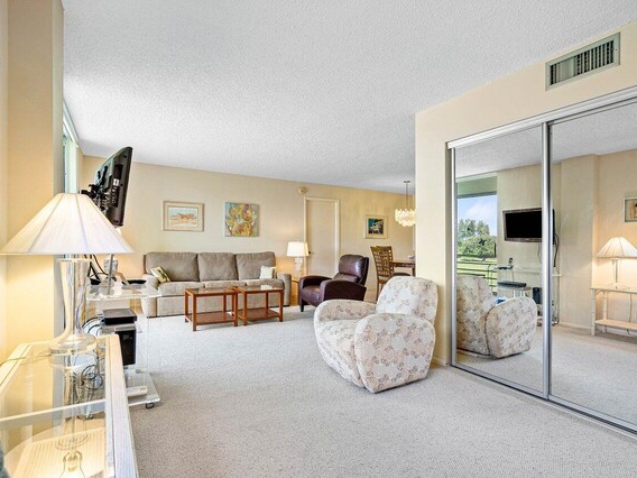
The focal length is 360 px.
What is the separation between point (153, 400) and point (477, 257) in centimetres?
278

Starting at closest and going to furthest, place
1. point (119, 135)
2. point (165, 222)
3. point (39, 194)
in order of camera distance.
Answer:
point (39, 194)
point (119, 135)
point (165, 222)

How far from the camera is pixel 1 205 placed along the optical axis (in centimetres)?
155

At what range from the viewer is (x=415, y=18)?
6.70 feet

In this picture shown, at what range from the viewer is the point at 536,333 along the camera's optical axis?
8.82ft

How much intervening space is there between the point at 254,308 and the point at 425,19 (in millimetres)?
4522

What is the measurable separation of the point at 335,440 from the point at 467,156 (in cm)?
251

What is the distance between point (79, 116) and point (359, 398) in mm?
3818

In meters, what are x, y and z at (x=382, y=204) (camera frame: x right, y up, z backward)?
(1.53, 0.81, -8.47)

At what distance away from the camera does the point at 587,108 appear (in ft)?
7.51

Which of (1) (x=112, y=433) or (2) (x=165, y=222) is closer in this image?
(1) (x=112, y=433)

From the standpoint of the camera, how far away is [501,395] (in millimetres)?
2611

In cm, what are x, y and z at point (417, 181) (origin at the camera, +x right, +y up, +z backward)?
(99, 57, -356)

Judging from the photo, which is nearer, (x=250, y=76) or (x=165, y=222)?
(x=250, y=76)

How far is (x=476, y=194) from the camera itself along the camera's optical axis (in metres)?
3.15

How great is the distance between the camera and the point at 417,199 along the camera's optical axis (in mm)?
3524

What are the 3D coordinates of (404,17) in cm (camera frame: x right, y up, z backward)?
(49, 125, -203)

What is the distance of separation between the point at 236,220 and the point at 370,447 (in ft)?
17.2

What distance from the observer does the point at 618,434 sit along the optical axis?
2088 millimetres

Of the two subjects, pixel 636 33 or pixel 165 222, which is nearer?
pixel 636 33

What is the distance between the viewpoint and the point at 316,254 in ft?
24.9

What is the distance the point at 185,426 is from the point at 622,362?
2.88 meters

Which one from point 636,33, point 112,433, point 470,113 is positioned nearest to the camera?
point 112,433
